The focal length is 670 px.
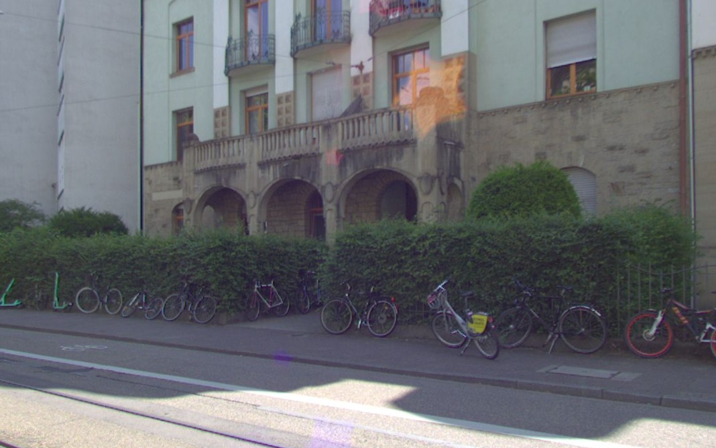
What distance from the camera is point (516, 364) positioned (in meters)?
9.53

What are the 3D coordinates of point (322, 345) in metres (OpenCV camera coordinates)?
(-0.64, 2.09, 11.73)

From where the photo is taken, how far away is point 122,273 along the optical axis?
17636 mm

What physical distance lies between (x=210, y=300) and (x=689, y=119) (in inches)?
448

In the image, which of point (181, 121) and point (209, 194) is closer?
point (209, 194)

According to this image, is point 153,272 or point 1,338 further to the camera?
point 153,272

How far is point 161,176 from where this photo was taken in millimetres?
26295

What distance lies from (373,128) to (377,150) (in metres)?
0.61

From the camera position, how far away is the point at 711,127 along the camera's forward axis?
588 inches

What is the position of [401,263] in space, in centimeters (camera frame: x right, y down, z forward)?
(81, 72, 1267)

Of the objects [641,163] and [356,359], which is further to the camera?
[641,163]

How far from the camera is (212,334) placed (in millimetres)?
13788

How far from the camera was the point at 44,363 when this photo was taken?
10038mm

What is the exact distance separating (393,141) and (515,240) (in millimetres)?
6916

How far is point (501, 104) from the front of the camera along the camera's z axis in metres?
17.9

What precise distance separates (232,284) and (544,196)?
7144mm

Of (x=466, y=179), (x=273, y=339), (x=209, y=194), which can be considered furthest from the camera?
(x=209, y=194)

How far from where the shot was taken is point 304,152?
62.9 feet

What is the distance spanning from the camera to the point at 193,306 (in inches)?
595

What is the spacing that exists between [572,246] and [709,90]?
6.76 meters

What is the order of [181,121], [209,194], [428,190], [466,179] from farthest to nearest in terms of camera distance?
[181,121] > [209,194] > [466,179] > [428,190]

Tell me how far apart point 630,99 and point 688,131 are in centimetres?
145

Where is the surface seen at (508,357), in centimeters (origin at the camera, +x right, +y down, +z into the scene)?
(222, 193, 1014)
